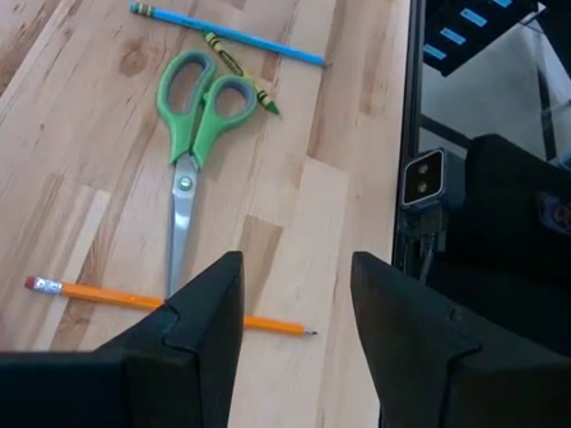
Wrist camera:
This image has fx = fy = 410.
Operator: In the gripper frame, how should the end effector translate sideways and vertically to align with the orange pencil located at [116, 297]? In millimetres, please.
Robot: The sideways and vertical offset from the gripper's axis to the orange pencil located at [116, 297] is 102 millimeters left and 86 millimeters down.
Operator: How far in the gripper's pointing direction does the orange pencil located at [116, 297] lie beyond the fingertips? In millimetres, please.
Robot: The axial distance from the jaws to the orange pencil located at [116, 297] is 120 millimeters.
